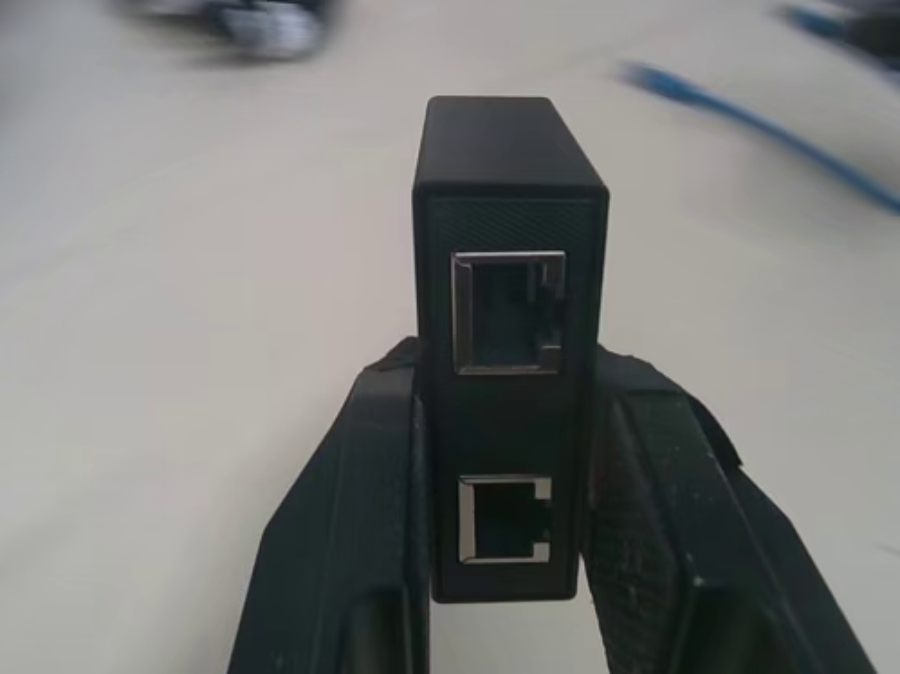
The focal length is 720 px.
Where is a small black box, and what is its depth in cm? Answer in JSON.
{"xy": [509, 202], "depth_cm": 7.5}
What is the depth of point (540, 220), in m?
0.07
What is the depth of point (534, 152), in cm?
8.5
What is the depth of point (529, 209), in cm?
7.5
